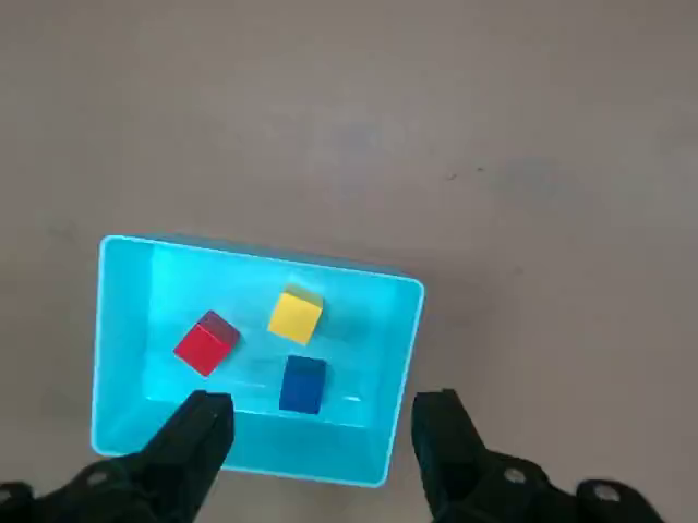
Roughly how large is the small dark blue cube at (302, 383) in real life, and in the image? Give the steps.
Actual size ≈ 6.4 cm
Opposite edges: (298, 411), (307, 358)
Size in pixels = √((307 − 298)² + (411 − 358)²) = 54 px
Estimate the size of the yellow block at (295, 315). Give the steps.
Actual size ≈ 5.8 cm
Opposite edges: (286, 337), (306, 291)
Size in pixels = √((306 − 286)² + (337 − 291)²) = 50 px
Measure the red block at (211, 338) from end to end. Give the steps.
Actual size ≈ 6.5 cm
Opposite edges: (190, 365), (225, 321)
Size in pixels = √((225 − 190)² + (365 − 321)²) = 56 px
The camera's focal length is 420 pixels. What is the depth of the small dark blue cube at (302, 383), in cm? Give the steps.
Distance = focal length × actual size / size in pixels = 420 × 6.4 / 54 = 49.8 cm
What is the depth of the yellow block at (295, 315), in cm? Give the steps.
Distance = focal length × actual size / size in pixels = 420 × 5.8 / 50 = 48.7 cm
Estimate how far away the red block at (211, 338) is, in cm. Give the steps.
Distance = focal length × actual size / size in pixels = 420 × 6.5 / 56 = 48.8 cm
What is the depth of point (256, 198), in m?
0.50
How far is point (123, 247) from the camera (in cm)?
43.9
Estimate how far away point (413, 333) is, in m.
0.43
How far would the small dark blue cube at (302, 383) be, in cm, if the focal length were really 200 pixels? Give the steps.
Distance = focal length × actual size / size in pixels = 200 × 6.4 / 54 = 23.7 cm
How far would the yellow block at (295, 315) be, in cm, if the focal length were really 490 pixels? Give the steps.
Distance = focal length × actual size / size in pixels = 490 × 5.8 / 50 = 56.8 cm
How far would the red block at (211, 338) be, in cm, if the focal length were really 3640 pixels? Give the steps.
Distance = focal length × actual size / size in pixels = 3640 × 6.5 / 56 = 422.5 cm
